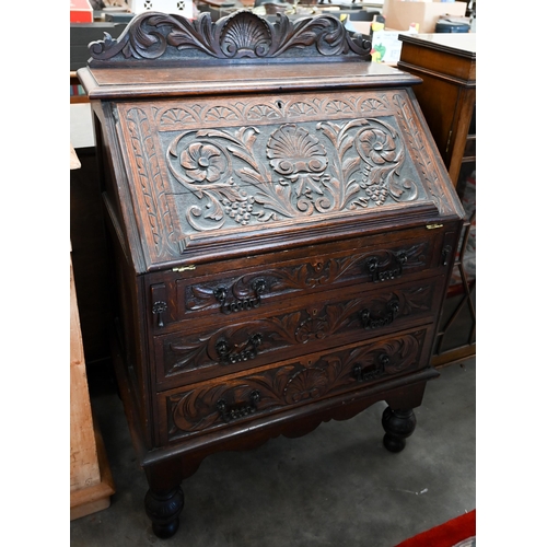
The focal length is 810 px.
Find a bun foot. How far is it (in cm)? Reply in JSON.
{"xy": [164, 511], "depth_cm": 215.2}
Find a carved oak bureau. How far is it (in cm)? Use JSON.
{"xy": [266, 234], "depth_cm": 186.9}
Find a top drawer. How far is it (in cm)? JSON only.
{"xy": [294, 275], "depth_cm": 194.6}
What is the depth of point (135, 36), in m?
1.997
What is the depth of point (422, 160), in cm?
208.5
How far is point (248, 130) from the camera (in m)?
1.938
